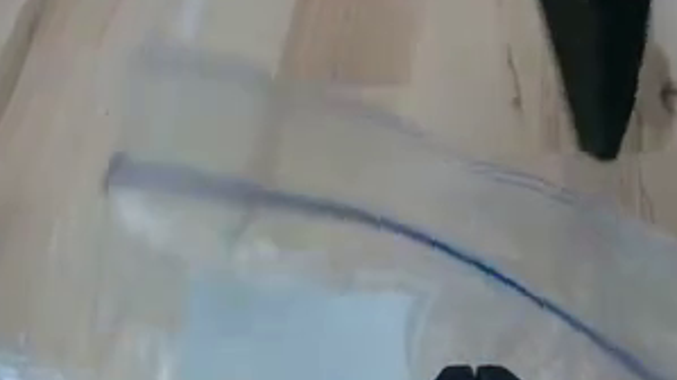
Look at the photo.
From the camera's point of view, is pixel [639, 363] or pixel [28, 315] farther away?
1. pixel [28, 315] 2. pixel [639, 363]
1.
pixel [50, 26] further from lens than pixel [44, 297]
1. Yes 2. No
1.
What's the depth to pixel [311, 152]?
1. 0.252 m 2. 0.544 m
1.
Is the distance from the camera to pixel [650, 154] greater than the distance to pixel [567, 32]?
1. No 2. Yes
2.
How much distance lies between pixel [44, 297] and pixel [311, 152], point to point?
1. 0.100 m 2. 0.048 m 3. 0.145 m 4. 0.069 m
1.
